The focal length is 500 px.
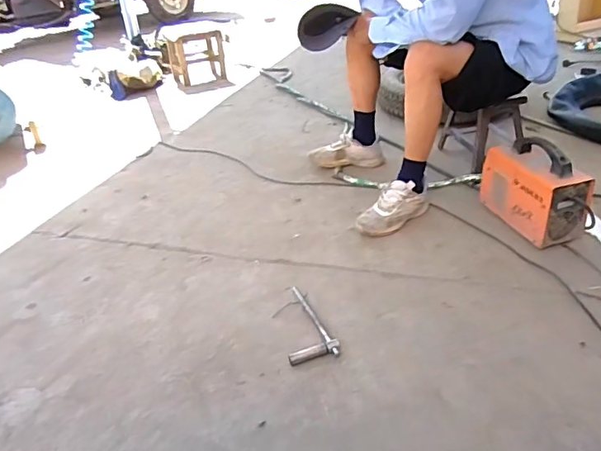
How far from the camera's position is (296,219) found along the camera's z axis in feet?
4.53

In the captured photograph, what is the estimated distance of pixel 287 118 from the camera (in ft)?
6.33

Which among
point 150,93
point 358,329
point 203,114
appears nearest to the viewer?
point 358,329

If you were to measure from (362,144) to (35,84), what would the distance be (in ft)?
4.97

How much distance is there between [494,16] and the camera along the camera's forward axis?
117.5 centimetres

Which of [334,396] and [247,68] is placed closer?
[334,396]

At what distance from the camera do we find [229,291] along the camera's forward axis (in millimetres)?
1161

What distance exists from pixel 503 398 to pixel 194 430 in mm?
556

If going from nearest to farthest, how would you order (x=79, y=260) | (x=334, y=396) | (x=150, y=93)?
(x=334, y=396) < (x=79, y=260) < (x=150, y=93)

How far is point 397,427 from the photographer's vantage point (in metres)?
0.85

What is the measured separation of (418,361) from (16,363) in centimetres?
78.8

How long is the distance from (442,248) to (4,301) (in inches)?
40.65

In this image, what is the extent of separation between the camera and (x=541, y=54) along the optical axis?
1.23 m

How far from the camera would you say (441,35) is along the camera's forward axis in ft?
3.75

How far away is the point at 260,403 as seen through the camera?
0.91 meters

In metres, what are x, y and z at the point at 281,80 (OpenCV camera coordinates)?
(-0.083, -0.664, 2.288)

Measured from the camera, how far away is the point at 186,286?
1.18m

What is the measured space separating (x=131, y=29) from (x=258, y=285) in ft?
6.09

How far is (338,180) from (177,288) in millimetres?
643

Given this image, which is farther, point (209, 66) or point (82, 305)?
point (209, 66)

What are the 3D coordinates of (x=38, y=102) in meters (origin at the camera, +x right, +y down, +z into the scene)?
(-1.063, -0.499, 2.094)

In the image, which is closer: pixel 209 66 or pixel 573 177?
pixel 573 177

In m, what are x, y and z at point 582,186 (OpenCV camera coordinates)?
(0.648, -0.090, 1.108)
